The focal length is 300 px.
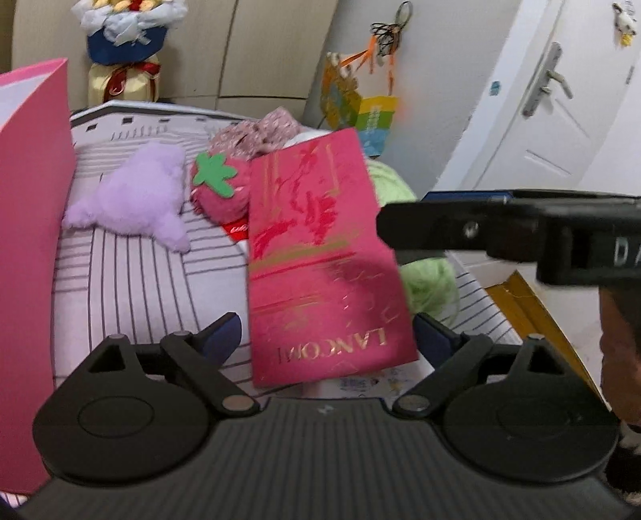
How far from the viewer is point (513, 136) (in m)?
0.606

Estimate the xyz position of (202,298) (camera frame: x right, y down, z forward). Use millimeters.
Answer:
(-78, 33, 179)

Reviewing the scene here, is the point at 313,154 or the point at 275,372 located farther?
the point at 313,154

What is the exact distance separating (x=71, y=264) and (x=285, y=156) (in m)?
0.184

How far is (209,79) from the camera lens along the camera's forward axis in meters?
0.791

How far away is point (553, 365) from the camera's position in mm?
66

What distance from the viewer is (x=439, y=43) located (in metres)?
0.542

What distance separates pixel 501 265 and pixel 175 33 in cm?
154.5

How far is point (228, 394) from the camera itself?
0.210 ft

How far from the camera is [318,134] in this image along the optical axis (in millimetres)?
240

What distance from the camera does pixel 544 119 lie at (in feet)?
1.955

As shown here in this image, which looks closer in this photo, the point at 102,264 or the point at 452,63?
the point at 102,264

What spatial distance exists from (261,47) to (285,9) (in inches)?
6.13

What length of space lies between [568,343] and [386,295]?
160.9 centimetres

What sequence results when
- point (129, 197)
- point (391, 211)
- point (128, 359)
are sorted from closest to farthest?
point (128, 359), point (391, 211), point (129, 197)

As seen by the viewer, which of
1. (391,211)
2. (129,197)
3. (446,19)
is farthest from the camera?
(446,19)

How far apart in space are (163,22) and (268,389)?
680mm

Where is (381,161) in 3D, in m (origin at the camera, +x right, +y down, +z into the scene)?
(0.160, -0.239, 0.790)

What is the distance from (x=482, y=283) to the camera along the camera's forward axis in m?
1.264

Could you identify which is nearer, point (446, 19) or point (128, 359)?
point (128, 359)

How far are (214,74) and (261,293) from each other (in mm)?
897

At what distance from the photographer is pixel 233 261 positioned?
0.208 meters

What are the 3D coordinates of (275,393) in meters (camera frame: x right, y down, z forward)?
(-0.026, 0.080, 0.149)
